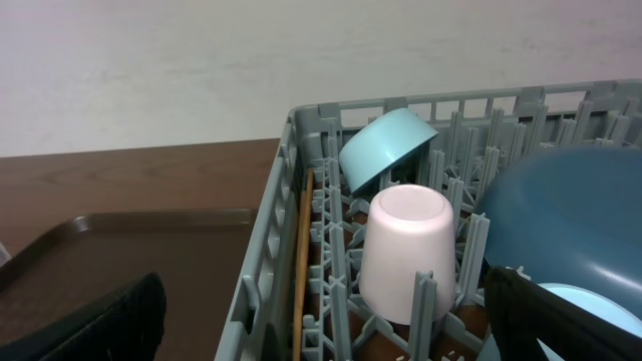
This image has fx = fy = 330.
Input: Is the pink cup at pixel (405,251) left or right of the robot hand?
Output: right
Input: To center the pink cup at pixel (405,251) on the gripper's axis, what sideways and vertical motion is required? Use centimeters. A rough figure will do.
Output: right 6 / down 6
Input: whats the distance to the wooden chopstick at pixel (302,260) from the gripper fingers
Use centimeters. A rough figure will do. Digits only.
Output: 21
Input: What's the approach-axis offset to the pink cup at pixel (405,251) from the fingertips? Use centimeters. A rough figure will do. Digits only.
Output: 10
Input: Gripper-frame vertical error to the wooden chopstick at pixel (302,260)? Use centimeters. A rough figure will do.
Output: down 12
